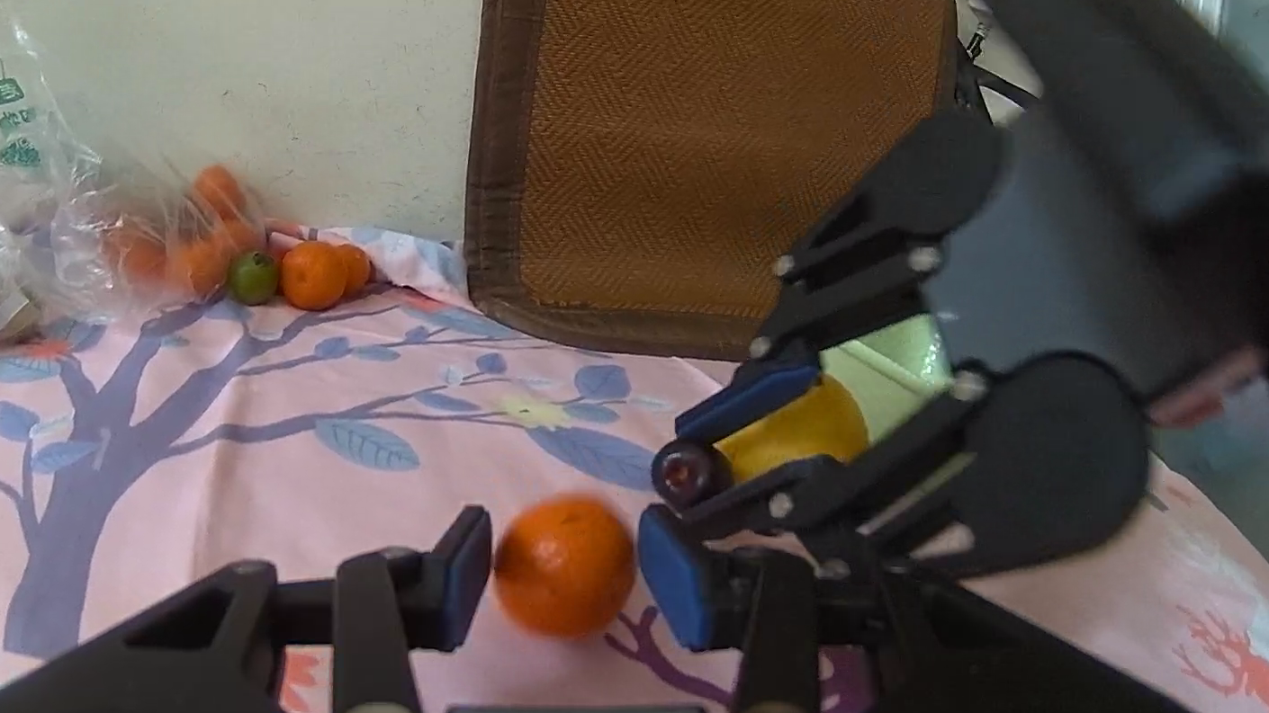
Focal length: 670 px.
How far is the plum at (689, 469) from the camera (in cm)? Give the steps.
Actual size ≈ 2.6 cm
Endpoints: (654, 487), (723, 454)
Size in the image = sqrt((723 - 654)^2 + (487 - 454)^2) = 76 px
Depth = focal length * actual size / size in the image = 670 * 2.6 / 76 = 22.9 cm
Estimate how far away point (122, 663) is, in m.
0.059
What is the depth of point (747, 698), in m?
0.065
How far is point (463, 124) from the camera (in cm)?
40.8
